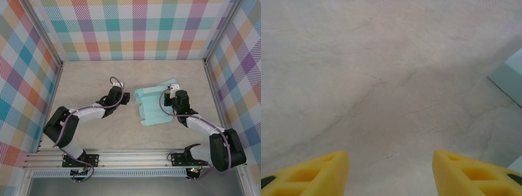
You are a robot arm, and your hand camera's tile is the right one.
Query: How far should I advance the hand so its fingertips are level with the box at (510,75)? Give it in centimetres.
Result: 16.4
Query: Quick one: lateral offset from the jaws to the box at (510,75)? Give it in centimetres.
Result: 18.5 to the right
